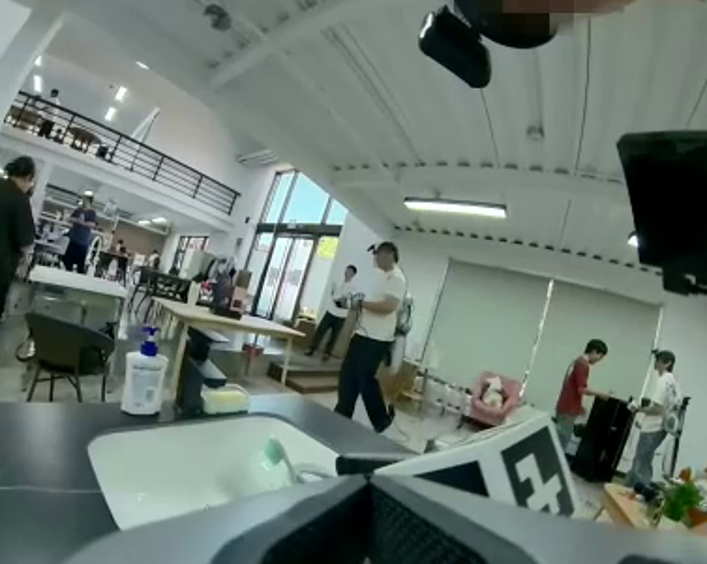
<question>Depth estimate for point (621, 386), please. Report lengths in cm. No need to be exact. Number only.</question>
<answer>272</answer>
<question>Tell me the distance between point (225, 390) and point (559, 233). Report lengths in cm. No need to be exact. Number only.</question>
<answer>384</answer>
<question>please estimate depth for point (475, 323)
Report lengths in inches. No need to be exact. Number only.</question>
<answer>157</answer>
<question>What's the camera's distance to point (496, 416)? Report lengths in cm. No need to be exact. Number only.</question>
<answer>311</answer>
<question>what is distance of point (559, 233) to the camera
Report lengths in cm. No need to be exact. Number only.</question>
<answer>305</answer>
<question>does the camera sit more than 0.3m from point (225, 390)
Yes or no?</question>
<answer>yes</answer>
